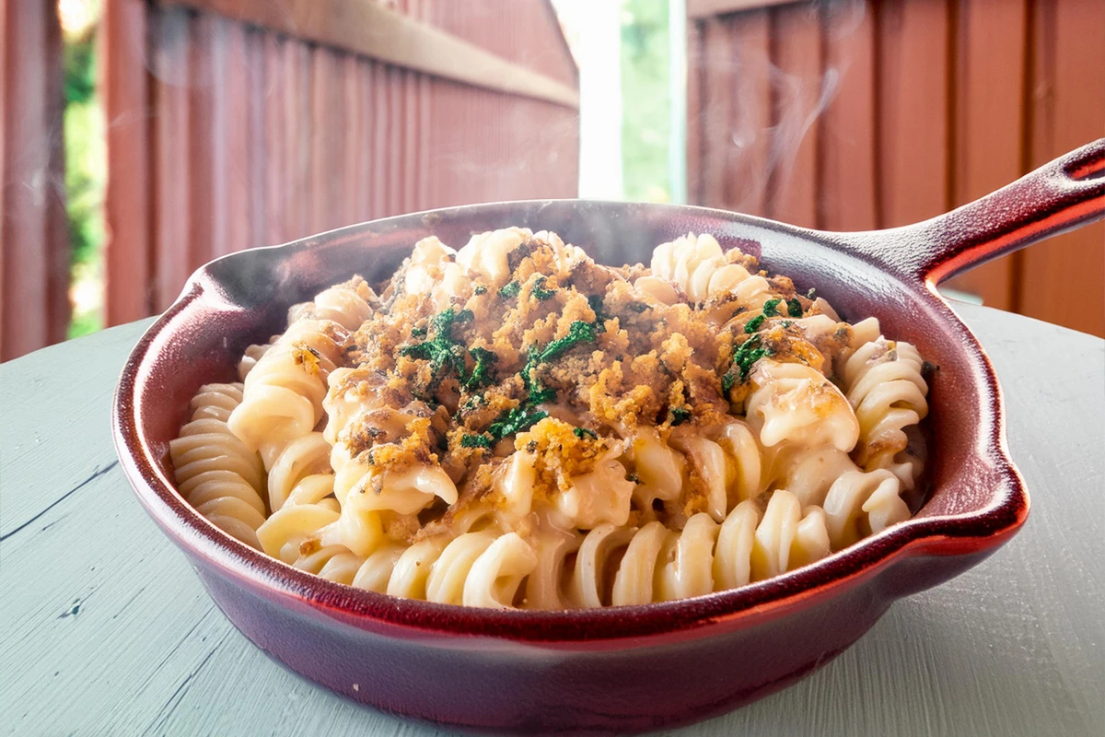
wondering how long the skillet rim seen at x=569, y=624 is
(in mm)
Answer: 175 millimeters
